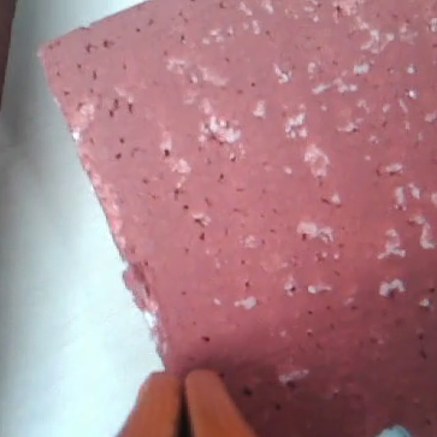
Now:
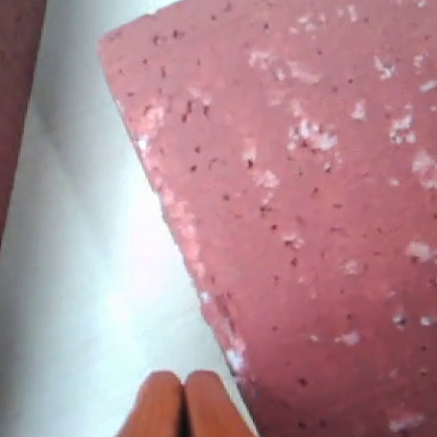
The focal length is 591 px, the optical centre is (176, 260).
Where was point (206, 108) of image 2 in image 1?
[130, 106]
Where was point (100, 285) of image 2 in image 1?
[67, 276]
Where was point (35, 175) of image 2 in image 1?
[6, 182]
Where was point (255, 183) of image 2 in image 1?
[171, 169]
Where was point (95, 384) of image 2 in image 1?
[66, 364]
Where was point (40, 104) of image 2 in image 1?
[9, 119]
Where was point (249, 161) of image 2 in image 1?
[166, 151]
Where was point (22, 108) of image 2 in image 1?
out of view
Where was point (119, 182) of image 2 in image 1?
[80, 184]
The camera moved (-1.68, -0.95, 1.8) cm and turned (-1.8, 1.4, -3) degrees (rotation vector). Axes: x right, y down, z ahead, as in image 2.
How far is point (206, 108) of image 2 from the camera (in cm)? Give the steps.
In image 1: (130, 106)
Lens distortion: small
Corrected for the turn = (130, 106) rotated by (1.8, -1.4, 3) degrees = (124, 83)
Shift in x = 124 - 206 = -82 px
Pixels from centre = 124 - 176 = -52 px
Depth = (focal length · move right - pixels from centre · move ahead) / shift = (591 · (-1.68) - (-52) · 1.8) / (-82) = (-992.88 - (-93.6)) / (-82) = -899.28 / (-82) = 11.0 cm
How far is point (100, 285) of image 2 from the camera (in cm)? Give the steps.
In image 1: (67, 276)
Lens distortion: small
Corrected for the turn = (67, 276) rotated by (1.8, -1.4, 3) degrees = (52, 251)
Shift in x = 52 - 100 = -48 px
Pixels from centre = 52 - 176 = -124 px
Depth = (focal length · move right - pixels from centre · move ahead) / shift = (591 · (-1.68) - (-124) · 1.8) / (-48) = (-992.88 - (-223.2)) / (-48) = -769.68 / (-48) = 16.0 cm
